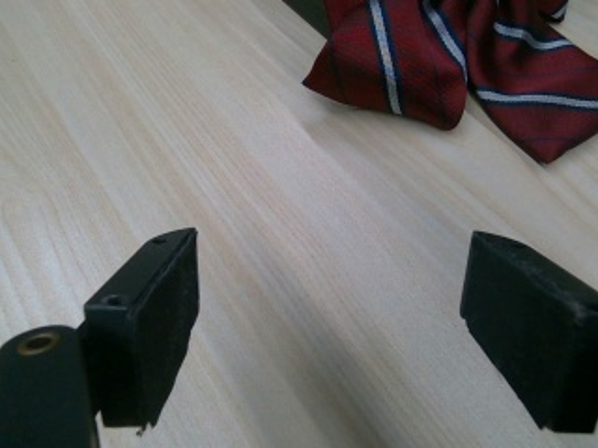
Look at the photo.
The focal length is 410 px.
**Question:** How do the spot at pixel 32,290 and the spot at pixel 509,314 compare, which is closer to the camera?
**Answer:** the spot at pixel 509,314

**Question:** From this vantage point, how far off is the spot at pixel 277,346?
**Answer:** 14.2cm

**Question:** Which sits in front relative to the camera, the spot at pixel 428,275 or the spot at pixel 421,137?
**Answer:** the spot at pixel 428,275

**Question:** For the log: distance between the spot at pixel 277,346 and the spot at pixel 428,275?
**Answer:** 6.1cm

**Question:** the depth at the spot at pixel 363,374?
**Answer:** 13.8cm

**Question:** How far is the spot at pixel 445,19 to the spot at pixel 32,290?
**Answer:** 19.5cm

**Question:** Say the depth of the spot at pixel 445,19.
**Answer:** 16.7cm

